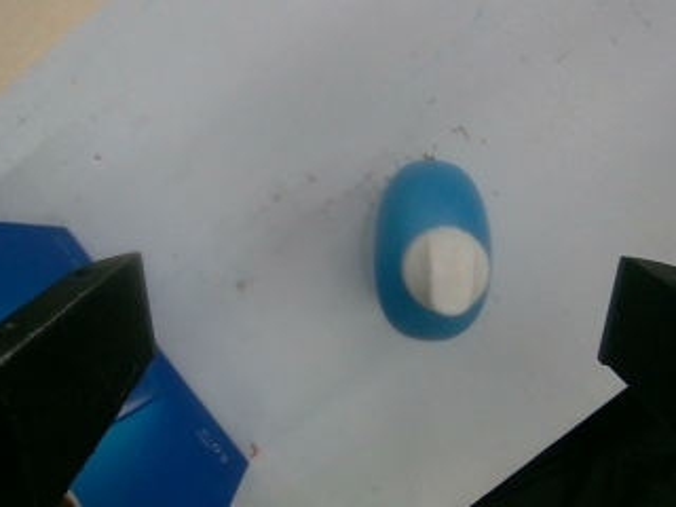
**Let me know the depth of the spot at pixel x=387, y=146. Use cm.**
36.2 centimeters

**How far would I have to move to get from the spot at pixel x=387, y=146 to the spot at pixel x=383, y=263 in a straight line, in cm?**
18.3 centimeters

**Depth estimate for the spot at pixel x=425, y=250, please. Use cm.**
17.6 centimeters

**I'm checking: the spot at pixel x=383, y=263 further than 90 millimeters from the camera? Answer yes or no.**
Yes

